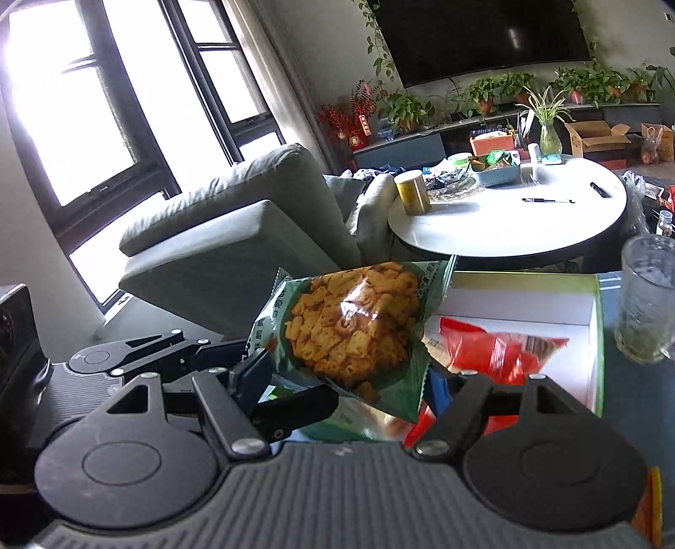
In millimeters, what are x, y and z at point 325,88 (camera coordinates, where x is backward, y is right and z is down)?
(-2129, -119, -1519)

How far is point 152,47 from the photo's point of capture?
3.767 ft

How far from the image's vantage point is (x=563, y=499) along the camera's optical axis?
0.109ft

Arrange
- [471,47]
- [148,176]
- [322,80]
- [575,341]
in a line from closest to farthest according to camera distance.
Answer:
[575,341] < [148,176] < [471,47] < [322,80]

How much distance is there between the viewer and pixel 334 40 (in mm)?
1866

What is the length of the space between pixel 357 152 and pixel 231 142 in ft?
3.11

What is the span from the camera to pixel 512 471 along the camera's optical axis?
0.145 ft

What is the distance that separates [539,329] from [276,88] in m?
2.24

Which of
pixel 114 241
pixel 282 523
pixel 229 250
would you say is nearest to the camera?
pixel 282 523

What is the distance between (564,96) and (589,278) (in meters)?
2.31

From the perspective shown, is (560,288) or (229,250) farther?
(229,250)

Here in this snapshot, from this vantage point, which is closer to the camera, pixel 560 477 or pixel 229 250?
pixel 560 477

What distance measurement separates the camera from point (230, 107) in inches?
69.48

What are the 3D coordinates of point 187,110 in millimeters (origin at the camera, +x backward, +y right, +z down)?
(-1449, -882, -987)

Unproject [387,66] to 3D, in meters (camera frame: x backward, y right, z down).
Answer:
(-1.901, 0.350, -1.594)

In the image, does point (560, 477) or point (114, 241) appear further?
point (114, 241)

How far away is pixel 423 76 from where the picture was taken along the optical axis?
1879mm

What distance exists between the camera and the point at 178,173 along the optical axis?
4.534 ft

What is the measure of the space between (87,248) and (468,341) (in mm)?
1274

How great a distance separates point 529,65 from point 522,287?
2337mm

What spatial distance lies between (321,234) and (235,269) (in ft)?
0.61

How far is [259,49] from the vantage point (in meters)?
1.72

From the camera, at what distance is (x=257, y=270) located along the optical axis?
1.851 ft
